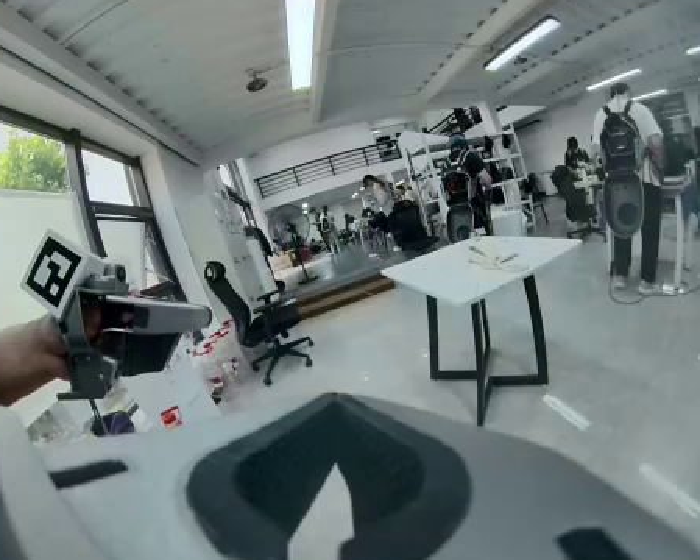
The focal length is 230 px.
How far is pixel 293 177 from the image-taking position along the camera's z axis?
5.315m

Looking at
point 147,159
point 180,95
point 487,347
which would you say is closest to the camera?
point 487,347

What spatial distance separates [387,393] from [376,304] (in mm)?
1590

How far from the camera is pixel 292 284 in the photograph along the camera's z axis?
4411 millimetres

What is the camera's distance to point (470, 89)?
11.583ft

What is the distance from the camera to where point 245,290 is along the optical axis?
7.884ft

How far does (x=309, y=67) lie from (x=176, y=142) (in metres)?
1.873

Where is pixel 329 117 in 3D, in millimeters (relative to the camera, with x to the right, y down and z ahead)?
(-300, -2527, 3246)

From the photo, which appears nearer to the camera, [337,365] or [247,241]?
[337,365]

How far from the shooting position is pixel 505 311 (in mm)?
1812

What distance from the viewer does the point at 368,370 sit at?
1708mm

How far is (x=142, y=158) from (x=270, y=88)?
1.650m

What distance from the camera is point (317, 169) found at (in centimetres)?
531.7

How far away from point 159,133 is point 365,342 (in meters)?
3.079

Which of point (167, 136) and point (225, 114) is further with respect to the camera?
point (225, 114)

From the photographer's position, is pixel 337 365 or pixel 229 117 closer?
pixel 337 365

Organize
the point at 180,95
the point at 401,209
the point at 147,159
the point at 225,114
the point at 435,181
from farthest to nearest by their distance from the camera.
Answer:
the point at 401,209 → the point at 435,181 → the point at 225,114 → the point at 147,159 → the point at 180,95

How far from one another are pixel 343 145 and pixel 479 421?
233.33 inches

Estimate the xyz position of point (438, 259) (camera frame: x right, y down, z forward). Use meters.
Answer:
(0.464, -0.106, 1.190)

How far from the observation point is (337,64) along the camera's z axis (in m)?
2.207

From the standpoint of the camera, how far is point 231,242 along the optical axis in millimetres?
2422

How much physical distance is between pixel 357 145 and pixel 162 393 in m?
5.981

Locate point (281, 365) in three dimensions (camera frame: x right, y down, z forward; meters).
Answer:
(-0.656, 0.826, 2.133)
